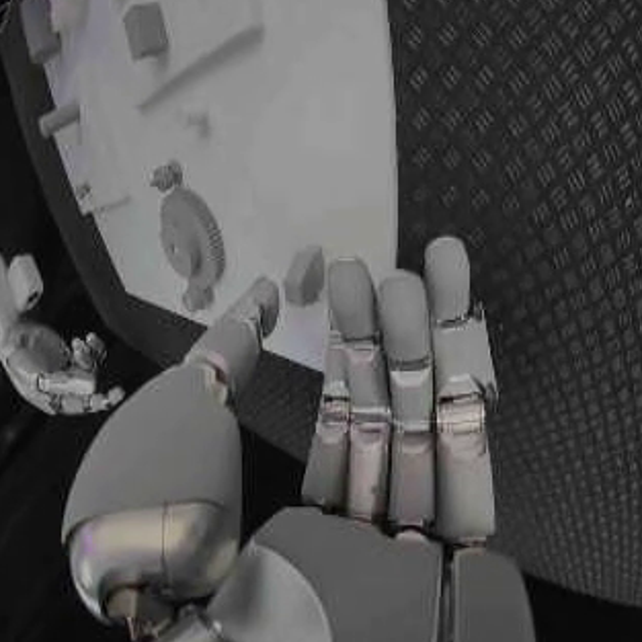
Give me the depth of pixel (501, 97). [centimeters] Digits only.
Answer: 7.8
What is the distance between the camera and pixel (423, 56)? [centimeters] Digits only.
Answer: 8.5
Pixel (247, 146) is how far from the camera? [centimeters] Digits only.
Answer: 13.7
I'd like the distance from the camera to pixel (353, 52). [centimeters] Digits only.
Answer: 9.1
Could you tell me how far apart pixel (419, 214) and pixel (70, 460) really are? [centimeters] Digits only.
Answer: 119.6
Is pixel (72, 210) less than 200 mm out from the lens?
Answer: no
